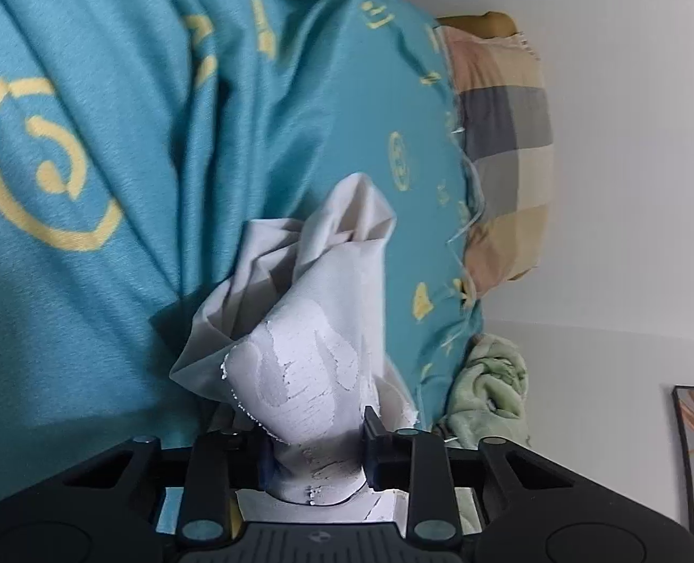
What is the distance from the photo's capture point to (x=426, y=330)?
61.7 cm

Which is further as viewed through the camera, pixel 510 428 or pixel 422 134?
pixel 510 428

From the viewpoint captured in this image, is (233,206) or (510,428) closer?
(233,206)

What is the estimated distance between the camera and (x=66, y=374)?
0.110 m

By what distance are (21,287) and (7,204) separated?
0.027 m

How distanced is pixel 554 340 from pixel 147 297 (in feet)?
4.969

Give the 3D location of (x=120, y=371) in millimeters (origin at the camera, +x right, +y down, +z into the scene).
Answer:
(-86, 33, 130)

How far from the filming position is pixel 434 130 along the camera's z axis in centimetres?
60.9

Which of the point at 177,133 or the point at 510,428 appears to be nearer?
the point at 177,133

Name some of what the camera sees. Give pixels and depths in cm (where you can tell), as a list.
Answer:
- white garment [317,333]
- teal bedspread [51,322]: 10.6 cm
- checked pillow [503,136]: 88.5 cm
- pale green blanket [492,381]: 88.0 cm

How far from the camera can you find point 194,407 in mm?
160

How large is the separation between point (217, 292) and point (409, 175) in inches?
14.91

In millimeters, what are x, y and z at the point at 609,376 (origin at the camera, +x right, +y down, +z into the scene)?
(921, 302, 1134)

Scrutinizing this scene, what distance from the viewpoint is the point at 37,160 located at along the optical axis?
0.314ft

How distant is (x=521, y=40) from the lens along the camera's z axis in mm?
882

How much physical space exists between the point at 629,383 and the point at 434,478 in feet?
4.646

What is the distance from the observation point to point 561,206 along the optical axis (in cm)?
117.0

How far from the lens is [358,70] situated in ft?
1.115
